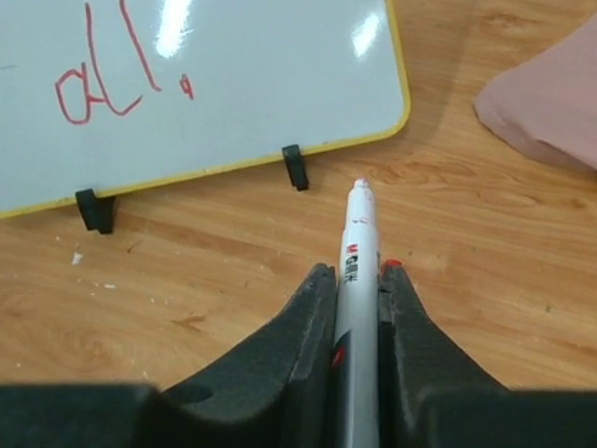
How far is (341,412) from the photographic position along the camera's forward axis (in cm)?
10.0

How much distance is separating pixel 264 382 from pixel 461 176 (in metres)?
0.410

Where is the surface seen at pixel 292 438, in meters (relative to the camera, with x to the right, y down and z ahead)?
(0.000, 0.026, 0.076)

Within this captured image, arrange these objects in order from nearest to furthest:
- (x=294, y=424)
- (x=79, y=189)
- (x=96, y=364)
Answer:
(x=294, y=424) < (x=96, y=364) < (x=79, y=189)

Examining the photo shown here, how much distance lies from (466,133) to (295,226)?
156mm

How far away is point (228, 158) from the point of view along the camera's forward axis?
0.478 m

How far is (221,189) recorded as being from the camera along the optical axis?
1.666 ft

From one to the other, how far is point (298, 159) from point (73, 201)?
17.5 cm

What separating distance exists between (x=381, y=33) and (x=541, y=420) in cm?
43.5

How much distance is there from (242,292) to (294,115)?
0.136m

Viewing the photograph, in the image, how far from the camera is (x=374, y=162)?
48.9 cm

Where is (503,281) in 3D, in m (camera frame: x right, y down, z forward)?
(0.143, 0.040, 0.414)

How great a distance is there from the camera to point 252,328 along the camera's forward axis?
43.8 cm

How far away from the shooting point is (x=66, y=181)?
1.607ft

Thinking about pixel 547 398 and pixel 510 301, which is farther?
pixel 510 301

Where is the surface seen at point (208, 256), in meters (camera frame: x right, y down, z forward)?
(-0.065, 0.024, 0.478)

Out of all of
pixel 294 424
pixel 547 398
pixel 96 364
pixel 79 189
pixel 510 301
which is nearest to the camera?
pixel 547 398

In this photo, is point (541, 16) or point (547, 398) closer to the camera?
point (547, 398)

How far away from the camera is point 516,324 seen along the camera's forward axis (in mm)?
397

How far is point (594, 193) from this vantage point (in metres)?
0.431

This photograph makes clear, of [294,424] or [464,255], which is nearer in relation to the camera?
[294,424]

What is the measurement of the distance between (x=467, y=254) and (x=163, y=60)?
0.846 ft

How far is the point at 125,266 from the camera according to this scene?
48.9 centimetres
